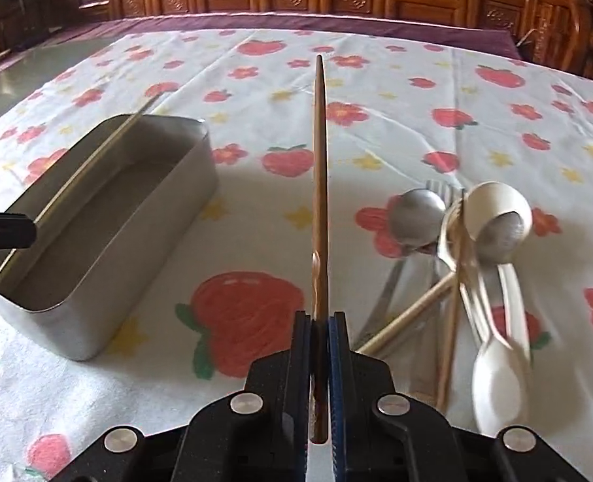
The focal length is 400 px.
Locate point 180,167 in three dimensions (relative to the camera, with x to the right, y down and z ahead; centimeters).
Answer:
(-8.4, -5.2, 27.7)

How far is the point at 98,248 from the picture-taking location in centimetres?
29.6

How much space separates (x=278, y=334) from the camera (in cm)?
23.9

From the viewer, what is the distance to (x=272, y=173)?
0.352 meters

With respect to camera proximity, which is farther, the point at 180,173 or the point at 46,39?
the point at 46,39

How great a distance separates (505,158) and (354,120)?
0.166 metres

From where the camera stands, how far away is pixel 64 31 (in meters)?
1.410

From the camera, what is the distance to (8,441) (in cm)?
18.0

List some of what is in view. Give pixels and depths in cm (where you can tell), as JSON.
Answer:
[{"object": "dark chopstick", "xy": [320, 203]}, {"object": "cloth", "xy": [550, 112], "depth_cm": 43.4}]

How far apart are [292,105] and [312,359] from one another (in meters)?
0.386

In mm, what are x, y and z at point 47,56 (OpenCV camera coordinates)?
(-613, -437, 766)

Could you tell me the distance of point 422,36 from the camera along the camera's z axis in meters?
0.963

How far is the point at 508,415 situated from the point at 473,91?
434 millimetres

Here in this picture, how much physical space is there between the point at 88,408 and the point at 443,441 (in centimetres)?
21.3

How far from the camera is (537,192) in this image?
319 millimetres

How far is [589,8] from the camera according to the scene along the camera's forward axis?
52.5cm

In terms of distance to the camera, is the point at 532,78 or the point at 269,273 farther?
the point at 532,78

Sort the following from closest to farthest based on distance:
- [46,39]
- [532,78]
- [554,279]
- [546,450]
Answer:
[546,450] → [554,279] → [532,78] → [46,39]
